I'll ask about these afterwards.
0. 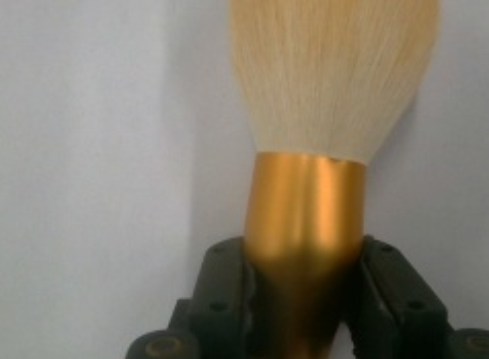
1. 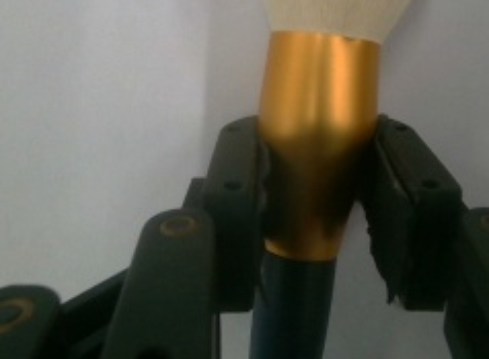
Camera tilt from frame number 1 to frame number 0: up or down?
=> up
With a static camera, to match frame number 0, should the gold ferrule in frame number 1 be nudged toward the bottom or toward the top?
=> toward the bottom
